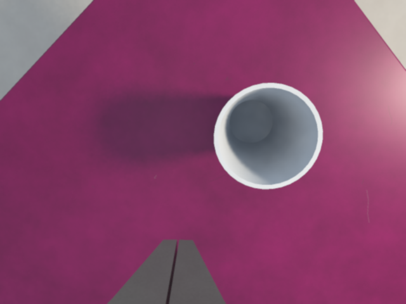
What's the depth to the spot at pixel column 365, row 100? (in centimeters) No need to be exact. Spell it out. Twenty-nine centimetres.
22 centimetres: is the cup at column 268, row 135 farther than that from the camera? Yes.
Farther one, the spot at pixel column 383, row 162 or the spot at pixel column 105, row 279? The spot at pixel column 105, row 279.
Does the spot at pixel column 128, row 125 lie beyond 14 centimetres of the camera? Yes.
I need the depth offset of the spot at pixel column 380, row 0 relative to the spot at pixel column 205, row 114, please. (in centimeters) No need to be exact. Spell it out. Fifty-four centimetres.
